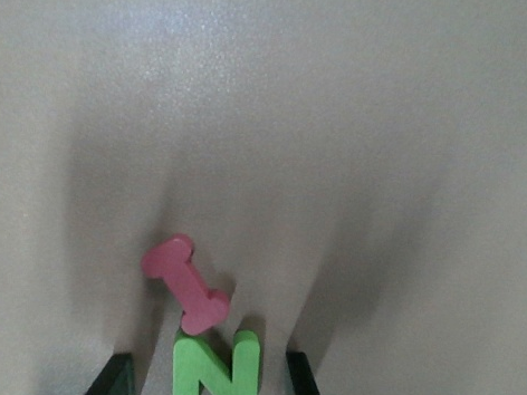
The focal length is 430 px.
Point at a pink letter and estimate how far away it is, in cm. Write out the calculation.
Position in the image: (185, 285)
Opposite edges: (159, 244), (213, 324)
Size in the image = sqrt((213 - 159)^2 + (324 - 244)^2) = 97 px
True size ≈ 3.2 cm
Distance = focal length * true size / size in the image = 430 * 3.2 / 97 = 14.2 cm
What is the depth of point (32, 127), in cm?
13.5
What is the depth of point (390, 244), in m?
0.147
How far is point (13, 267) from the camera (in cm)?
14.4
